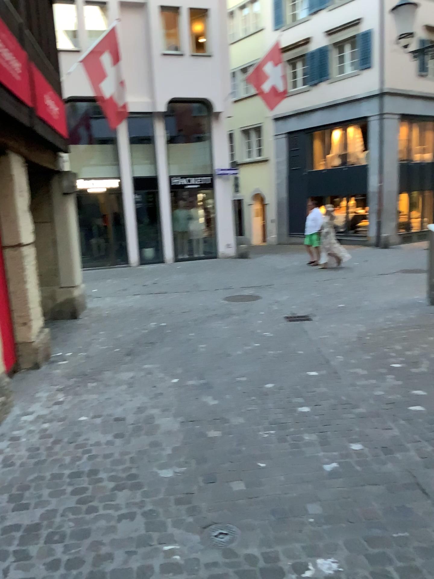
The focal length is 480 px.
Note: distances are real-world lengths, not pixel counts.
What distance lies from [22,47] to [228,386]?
11.7 feet

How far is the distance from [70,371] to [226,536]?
297 centimetres

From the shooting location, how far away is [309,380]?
4246 mm

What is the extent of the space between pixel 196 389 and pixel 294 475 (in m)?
1.56

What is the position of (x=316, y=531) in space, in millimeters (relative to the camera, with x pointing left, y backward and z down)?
(-458, -2188, 1133)

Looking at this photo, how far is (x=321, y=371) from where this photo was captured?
447 cm

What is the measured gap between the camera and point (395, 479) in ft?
8.55

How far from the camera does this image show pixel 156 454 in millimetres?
2963

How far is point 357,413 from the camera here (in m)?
3.49

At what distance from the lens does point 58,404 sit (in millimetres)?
3867

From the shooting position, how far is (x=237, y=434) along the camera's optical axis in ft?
10.6

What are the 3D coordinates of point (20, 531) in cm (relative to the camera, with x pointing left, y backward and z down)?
(91, -224, 116)

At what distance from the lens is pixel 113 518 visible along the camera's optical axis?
233 centimetres

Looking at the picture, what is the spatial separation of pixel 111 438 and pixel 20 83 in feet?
10.4

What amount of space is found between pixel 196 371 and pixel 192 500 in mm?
2138

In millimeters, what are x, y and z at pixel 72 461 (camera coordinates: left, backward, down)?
(875, -2918, 1084)

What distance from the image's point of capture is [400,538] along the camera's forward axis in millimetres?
2117
